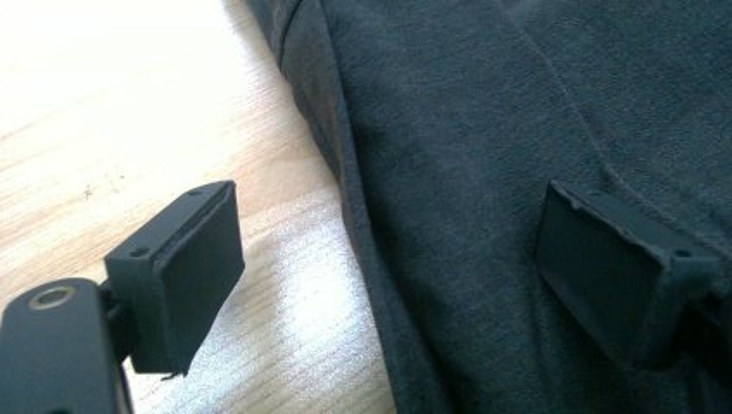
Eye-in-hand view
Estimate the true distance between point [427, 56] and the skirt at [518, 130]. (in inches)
1.5 inches or so.
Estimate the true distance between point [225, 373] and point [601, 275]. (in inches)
3.6 inches or so.
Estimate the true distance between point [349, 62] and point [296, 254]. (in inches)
2.3 inches or so.
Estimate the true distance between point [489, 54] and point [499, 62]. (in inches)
0.2 inches or so.
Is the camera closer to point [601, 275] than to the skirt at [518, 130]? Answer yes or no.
yes
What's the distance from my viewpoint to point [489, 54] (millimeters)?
Its depth is about 121 millimeters.
